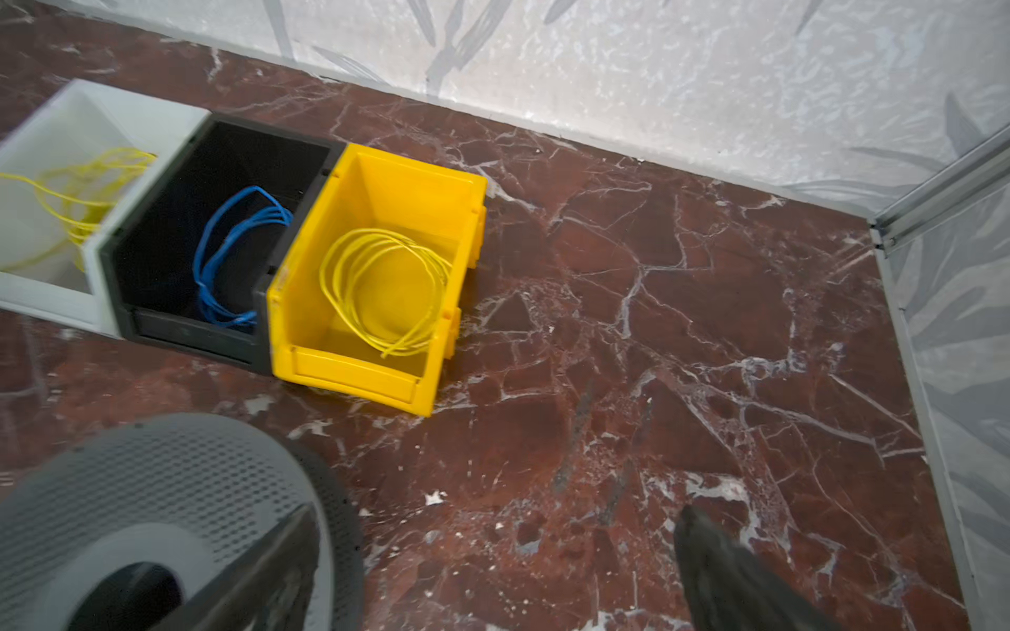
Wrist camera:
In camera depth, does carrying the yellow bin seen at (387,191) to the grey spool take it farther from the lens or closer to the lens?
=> closer
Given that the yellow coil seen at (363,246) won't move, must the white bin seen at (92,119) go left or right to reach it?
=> right
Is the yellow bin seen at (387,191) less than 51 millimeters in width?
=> no
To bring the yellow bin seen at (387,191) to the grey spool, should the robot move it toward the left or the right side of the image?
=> left
